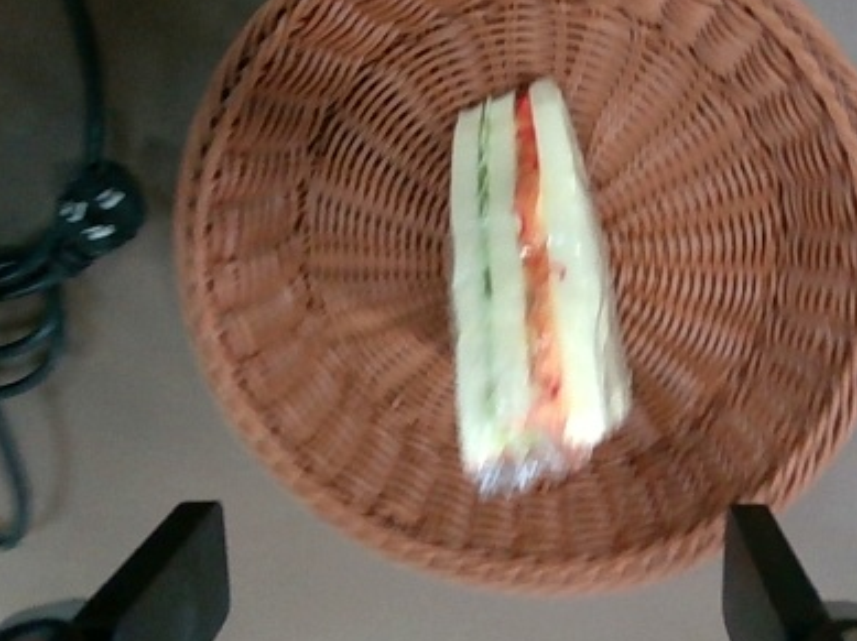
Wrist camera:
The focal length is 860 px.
- Looking at this wrist-camera photo, should the end effector go up or down to be pointed right at the basket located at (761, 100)?
= up
- Does the basket appear on the left or right relative to the tool tip?
= right
- How long is a straight line from the fingertips to the sandwich in cm? Round it. Leave out the unit.
= 14
- How far ahead of your fingertips is the basket, counting only the way the gripper faces in cm? Round it. Leave out the unit.
= 20
